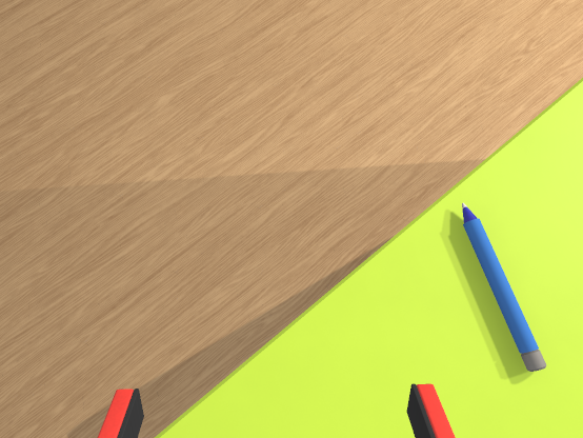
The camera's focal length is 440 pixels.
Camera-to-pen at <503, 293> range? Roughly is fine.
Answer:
Approximately 0.24 m
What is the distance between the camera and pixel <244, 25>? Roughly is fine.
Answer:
Approximately 1.28 m
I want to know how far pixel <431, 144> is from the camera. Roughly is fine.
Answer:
Approximately 1.14 m
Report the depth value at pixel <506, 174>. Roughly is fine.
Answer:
Approximately 0.28 m
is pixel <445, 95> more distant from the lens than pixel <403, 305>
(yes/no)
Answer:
Yes
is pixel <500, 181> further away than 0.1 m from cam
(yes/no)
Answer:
Yes
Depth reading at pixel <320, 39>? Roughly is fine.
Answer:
Approximately 1.26 m
